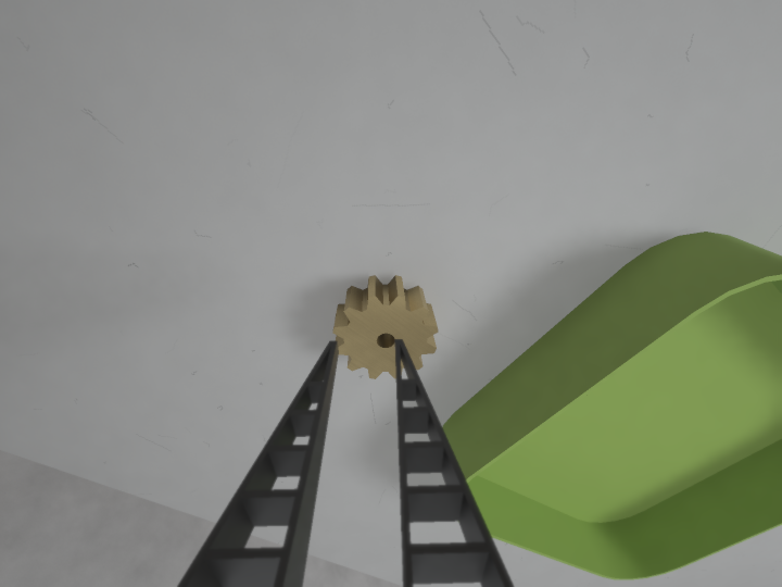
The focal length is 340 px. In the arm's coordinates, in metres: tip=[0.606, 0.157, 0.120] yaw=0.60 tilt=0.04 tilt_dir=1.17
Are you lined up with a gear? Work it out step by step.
Gear: pixel (383, 319)
Going straight down, the gripper lands at: (368, 264)
Gap right in the image ≈ 0.008 m
Gap up in the image ≈ -0.021 m
Image right, in the arm's axes = (cos(yaw), sin(yaw)) = (cos(0.60), sin(0.60)) = (0.825, 0.565)
Image up, in the arm's axes = (-sin(yaw), cos(yaw)) = (-0.565, 0.825)
Move = gap right × image right + gap up × image up = 0.008 × (0.825, 0.565) + (-0.021) × (-0.565, 0.825) = (0.018, -0.013) m
Goal = tip + move = (0.606, 0.157) + (0.018, -0.013) = (0.624, 0.144) m
Distance to move = √(0.018² + (-0.013)²) = 0.022 m
Lined up (within 0.02 m)? 0.022 ≥ 0.02, so no
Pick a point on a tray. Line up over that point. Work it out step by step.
Tray: pixel (647, 429)
Going straight down, the gripper lands at: (368, 264)
Gap right in the image ≈ 0.210 m
Gap up in the image ≈ -0.150 m
Image right, in the arm's axes = (cos(yaw), sin(yaw)) = (cos(0.60), sin(0.60)) = (0.825, 0.565)
Image up, in the arm's axes = (-sin(yaw), cos(yaw)) = (-0.565, 0.825)
Move = gap right × image right + gap up × image up = 0.210 × (0.825, 0.565) + (-0.150) × (-0.565, 0.825) = (0.258, -0.005) m
Goal = tip + move = (0.606, 0.157) + (0.258, -0.005) = (0.864, 0.152) m
Distance to move = √(0.258² + (-0.005)²) = 0.258 m
Lined up already (within 0.02 m)? 0.258 ≥ 0.02, so no
